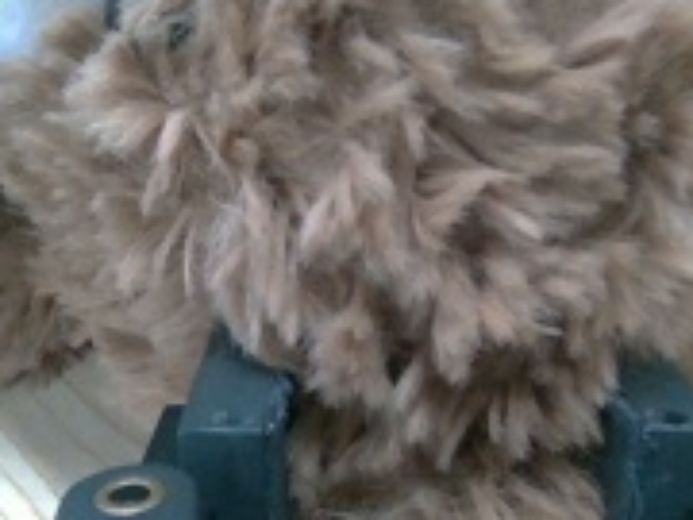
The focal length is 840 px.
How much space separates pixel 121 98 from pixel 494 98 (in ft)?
0.110

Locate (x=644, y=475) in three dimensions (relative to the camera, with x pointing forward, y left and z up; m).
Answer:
(0.071, -0.026, -0.019)

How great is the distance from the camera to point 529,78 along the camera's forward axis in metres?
0.070

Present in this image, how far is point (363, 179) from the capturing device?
2.81 inches

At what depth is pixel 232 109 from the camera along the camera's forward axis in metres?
0.073

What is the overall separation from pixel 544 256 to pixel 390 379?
0.017 m

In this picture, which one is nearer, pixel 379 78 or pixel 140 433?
pixel 379 78

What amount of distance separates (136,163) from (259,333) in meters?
0.020

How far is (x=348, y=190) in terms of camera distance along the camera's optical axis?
0.071 metres

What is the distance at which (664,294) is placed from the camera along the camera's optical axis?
2.94 inches

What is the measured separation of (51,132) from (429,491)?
0.052 metres

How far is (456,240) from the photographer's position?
0.240ft

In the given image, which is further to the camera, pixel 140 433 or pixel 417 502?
pixel 140 433

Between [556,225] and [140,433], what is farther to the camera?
[140,433]

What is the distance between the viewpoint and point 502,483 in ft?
0.255

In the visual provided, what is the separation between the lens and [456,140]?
2.86 inches

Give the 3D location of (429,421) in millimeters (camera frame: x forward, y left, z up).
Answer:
(76, -8, -15)

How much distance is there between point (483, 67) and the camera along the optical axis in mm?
71

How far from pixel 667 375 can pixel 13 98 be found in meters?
0.072

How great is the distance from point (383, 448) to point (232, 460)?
0.015 m

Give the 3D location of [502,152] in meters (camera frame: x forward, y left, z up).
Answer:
(0.072, -0.013, 0.009)
